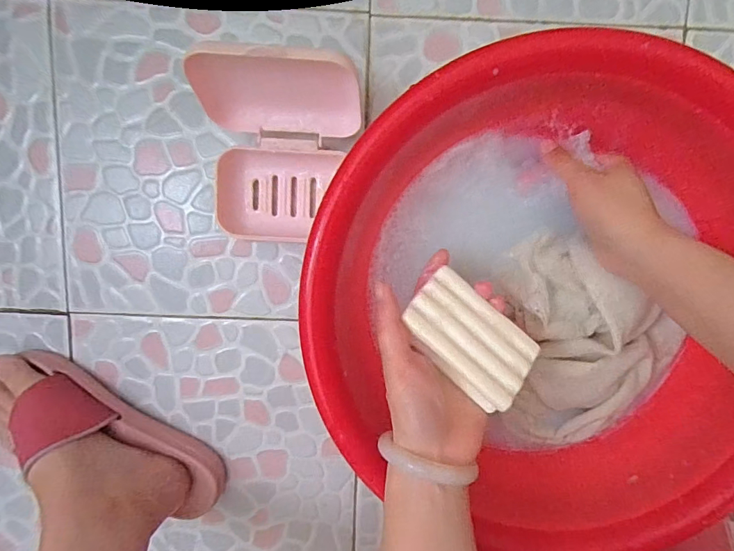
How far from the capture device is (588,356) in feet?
1.130

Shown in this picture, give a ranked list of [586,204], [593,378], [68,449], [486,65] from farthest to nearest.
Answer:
[68,449] → [593,378] → [586,204] → [486,65]

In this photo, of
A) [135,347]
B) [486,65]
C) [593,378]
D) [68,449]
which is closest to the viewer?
[486,65]

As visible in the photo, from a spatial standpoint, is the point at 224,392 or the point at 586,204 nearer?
the point at 586,204

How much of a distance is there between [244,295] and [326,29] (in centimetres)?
26.7

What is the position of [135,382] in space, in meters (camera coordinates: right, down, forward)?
(-0.236, 0.110, 0.460)

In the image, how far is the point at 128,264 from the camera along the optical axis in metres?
0.445

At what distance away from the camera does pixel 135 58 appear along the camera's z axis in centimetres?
41.9

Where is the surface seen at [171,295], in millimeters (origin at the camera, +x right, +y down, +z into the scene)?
(-194, 20, 445)

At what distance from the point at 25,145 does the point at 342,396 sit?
1.291 feet

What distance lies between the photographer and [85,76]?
42.3 centimetres

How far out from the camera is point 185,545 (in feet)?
1.548

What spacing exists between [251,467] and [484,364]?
0.296m

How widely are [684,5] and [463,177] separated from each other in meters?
0.264

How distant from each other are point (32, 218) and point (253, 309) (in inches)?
9.06

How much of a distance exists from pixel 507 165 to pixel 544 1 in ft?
0.536

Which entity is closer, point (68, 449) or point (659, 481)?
point (659, 481)

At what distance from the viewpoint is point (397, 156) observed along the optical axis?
30.3cm

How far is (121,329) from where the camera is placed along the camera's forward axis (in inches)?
17.82

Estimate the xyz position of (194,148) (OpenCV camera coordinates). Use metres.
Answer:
(-0.163, -0.122, 0.424)

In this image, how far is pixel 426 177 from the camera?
1.189 feet

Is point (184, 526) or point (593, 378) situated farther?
point (184, 526)

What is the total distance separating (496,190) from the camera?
0.363 metres
